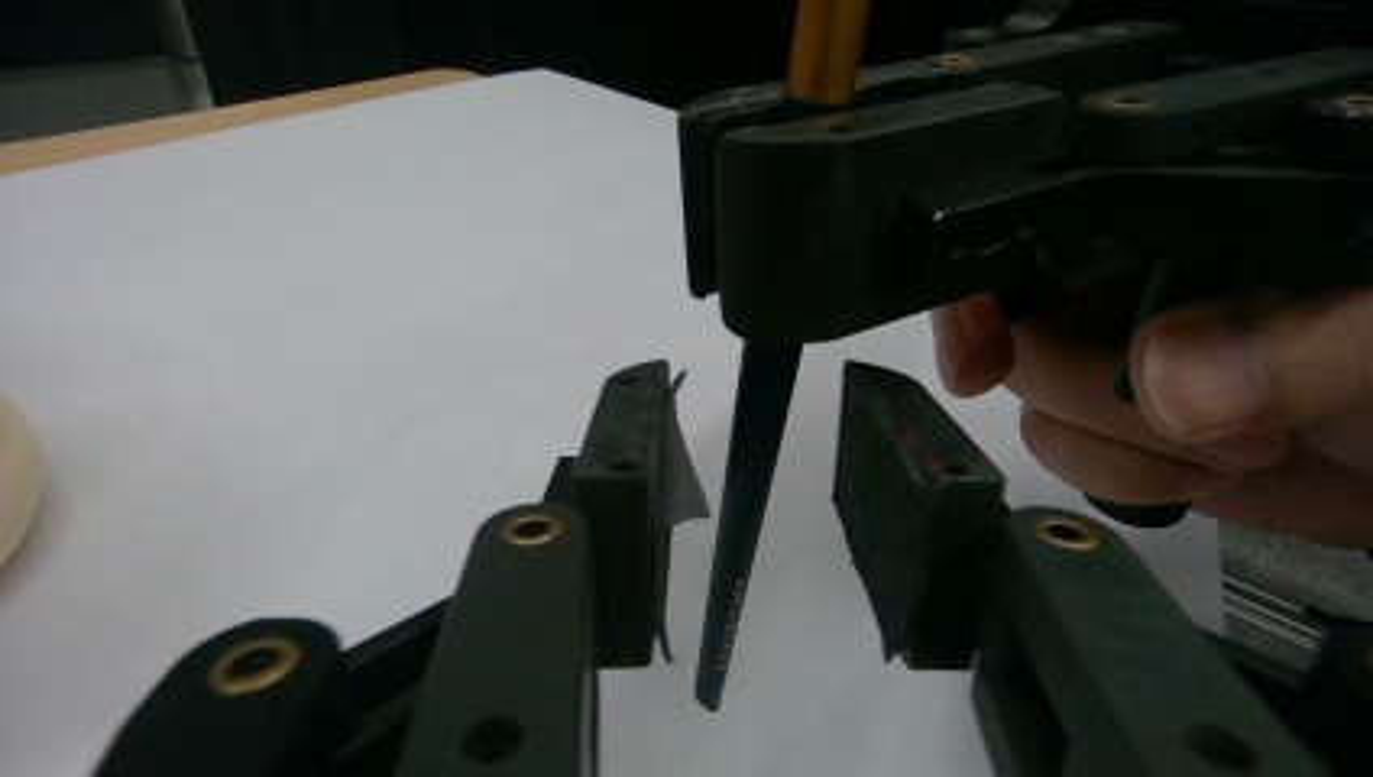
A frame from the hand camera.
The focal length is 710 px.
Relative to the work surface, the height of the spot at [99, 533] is 0 cm.
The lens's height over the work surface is 15 cm.
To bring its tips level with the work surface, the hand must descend 8 cm.
